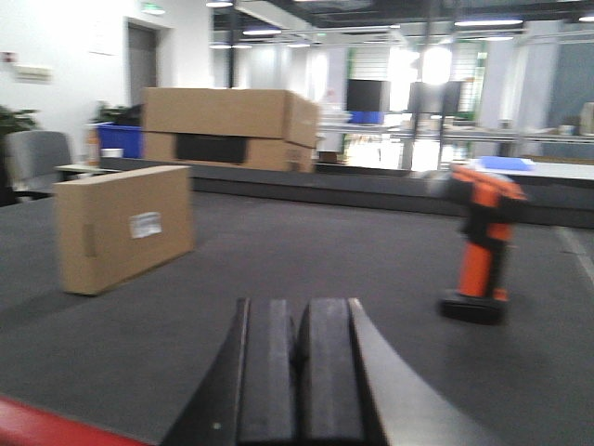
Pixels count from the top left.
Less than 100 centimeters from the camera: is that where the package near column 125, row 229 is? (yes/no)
yes
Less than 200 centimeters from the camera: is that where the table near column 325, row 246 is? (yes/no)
yes
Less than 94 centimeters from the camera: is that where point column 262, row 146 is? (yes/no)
no
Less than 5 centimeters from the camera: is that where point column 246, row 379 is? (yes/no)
no
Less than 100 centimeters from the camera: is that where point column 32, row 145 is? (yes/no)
no
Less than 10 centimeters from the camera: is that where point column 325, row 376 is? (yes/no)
yes
